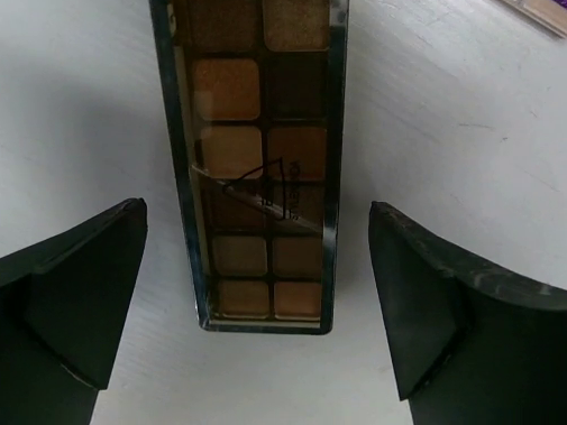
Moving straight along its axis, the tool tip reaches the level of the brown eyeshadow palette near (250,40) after 2.1 cm.
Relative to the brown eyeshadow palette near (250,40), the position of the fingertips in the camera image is lower.
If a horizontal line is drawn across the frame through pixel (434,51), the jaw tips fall below it.
